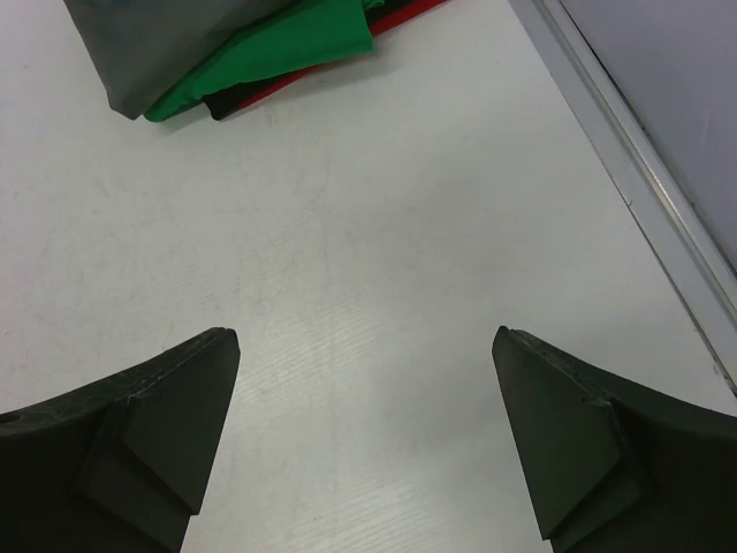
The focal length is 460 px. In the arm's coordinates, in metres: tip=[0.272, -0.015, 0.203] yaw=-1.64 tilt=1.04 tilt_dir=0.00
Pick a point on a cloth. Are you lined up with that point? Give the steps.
Cloth: pixel (144, 43)
Spot straight below the gripper: (391, 344)
Offset right in the picture ≈ -0.181 m
Offset up in the picture ≈ 0.224 m
Picture right, in the arm's axes = (cos(yaw), sin(yaw)) = (cos(-1.64), sin(-1.64)) = (-0.069, -0.998)
Picture up, in the arm's axes = (-sin(yaw), cos(yaw)) = (0.998, -0.069)
Move = offset right × picture right + offset up × picture up = -0.181 × (-0.069, -0.998) + 0.224 × (0.998, -0.069) = (0.236, 0.165) m
Target = tip + move = (0.272, -0.015) + (0.236, 0.165) = (0.508, 0.150) m
Distance to move = √(0.236² + 0.165²) = 0.288 m
Lined up (within 0.02 m)? 0.288 ≥ 0.02, so no
